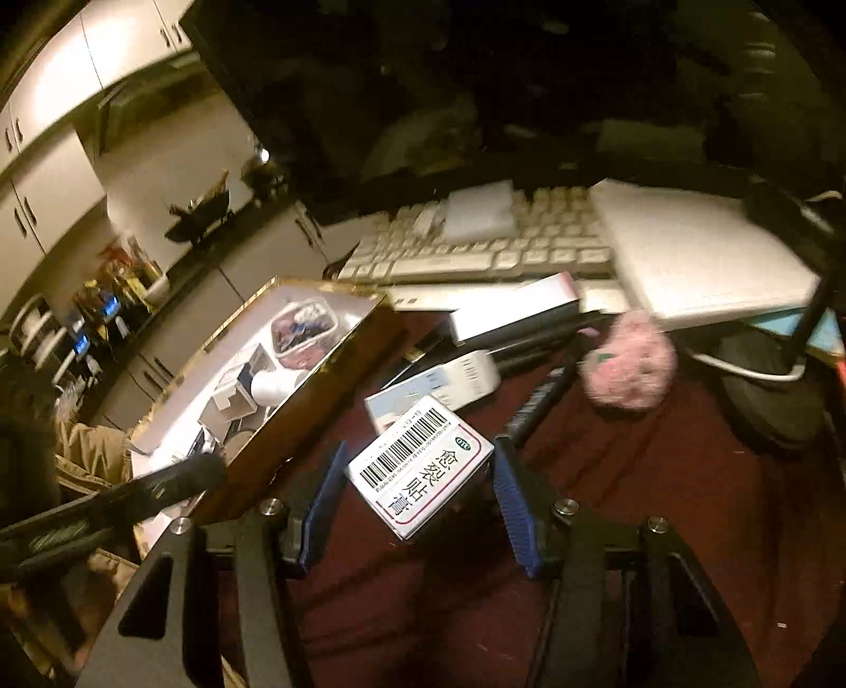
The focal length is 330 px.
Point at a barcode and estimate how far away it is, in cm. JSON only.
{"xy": [386, 464], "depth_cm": 10.7}
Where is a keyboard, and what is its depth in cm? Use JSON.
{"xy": [559, 228], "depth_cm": 25.2}
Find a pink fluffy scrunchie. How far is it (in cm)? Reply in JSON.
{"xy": [630, 371], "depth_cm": 15.0}
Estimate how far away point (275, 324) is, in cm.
31.6
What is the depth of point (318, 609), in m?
0.142
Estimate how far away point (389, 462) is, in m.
0.107
